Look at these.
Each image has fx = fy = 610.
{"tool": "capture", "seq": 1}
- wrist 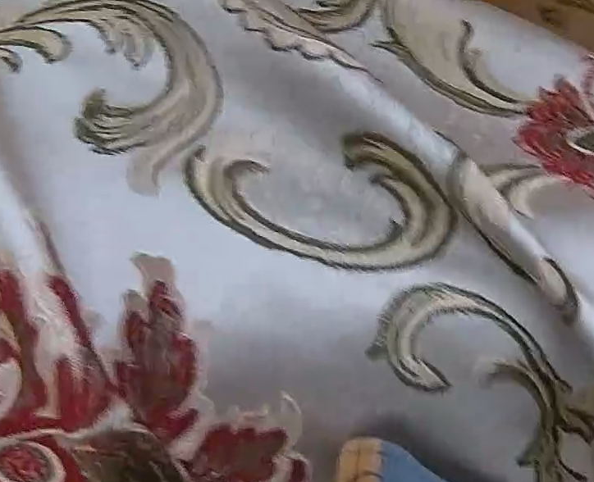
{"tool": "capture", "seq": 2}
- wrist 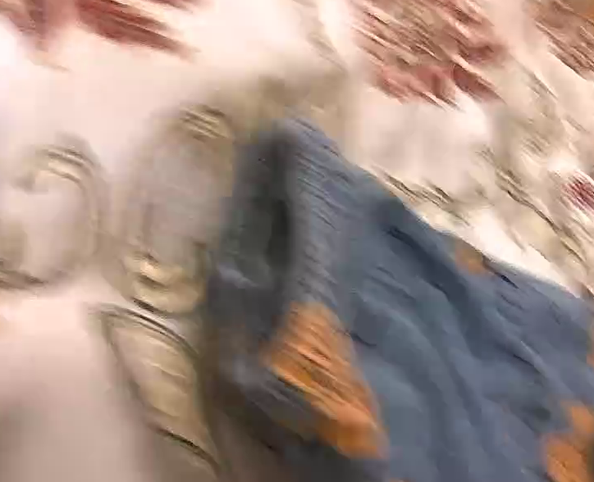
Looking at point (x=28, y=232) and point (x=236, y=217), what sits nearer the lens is point (x=28, y=232).
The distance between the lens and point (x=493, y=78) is 44 cm.
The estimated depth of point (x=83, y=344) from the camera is 15 cm.
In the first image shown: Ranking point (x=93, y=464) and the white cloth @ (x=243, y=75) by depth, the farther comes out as the white cloth @ (x=243, y=75).
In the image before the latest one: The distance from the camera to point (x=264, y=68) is 17 cm.
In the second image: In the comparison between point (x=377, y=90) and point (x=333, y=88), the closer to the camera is point (x=333, y=88).
